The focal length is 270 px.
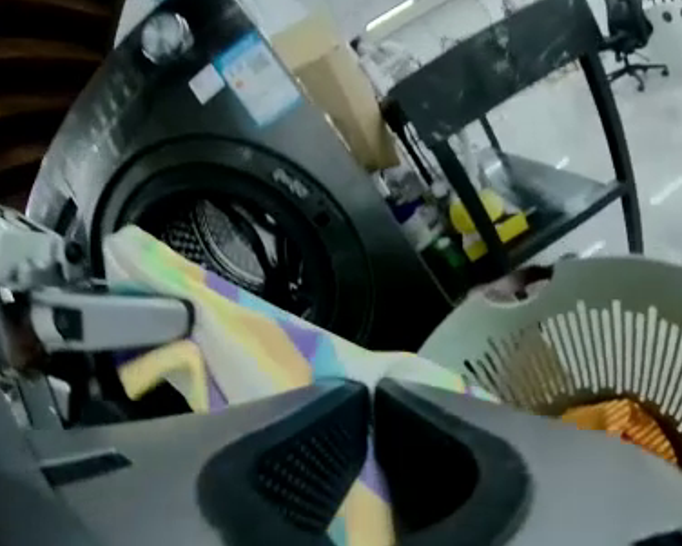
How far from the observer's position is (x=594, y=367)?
0.276 metres

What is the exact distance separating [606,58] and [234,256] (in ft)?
11.909

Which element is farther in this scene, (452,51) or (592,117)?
(592,117)

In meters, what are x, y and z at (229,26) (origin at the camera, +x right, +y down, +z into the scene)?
(-0.152, -0.302, 0.258)

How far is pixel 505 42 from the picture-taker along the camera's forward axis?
14.04 inches

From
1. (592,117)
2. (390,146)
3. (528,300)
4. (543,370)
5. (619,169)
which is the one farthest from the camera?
(592,117)

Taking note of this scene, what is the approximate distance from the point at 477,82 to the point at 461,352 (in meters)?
0.488

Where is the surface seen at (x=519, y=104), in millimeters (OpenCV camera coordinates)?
(1936, -1848, 2276)

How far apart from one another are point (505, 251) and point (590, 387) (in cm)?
40.0

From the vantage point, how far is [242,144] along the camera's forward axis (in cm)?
32.5

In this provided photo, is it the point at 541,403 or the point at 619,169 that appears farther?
the point at 619,169

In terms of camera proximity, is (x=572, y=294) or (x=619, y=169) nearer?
(x=572, y=294)

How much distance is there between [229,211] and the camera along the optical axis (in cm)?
81.2

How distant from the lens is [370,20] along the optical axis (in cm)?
390.9

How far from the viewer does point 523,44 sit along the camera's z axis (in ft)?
1.150

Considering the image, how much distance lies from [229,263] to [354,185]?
68.6 cm

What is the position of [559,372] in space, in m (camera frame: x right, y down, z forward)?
(0.307, 0.153, 0.312)

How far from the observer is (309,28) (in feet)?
2.368

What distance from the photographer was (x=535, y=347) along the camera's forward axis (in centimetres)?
30.2

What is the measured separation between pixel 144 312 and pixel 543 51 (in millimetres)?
714

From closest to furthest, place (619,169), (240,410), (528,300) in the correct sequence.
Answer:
(240,410) < (528,300) < (619,169)

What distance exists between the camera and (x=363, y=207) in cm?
36.9

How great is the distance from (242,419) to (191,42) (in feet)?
1.360
